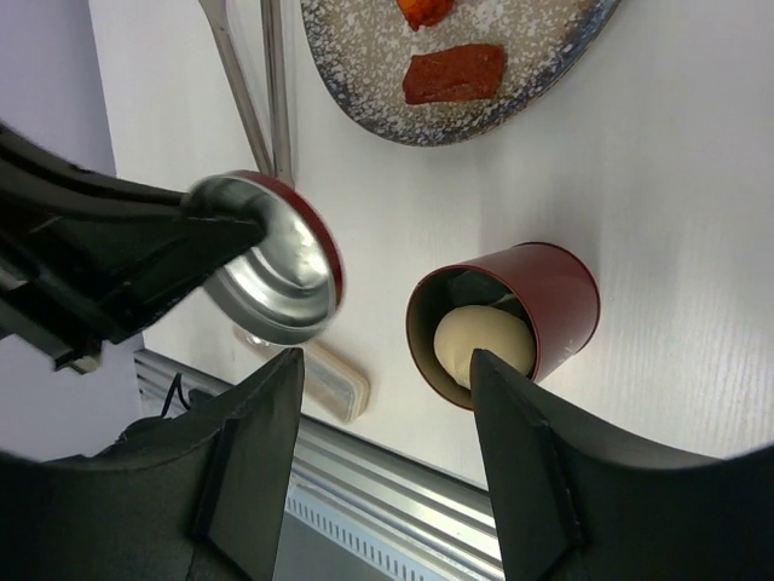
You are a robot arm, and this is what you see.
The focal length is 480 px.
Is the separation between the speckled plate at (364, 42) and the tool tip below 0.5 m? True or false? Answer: true
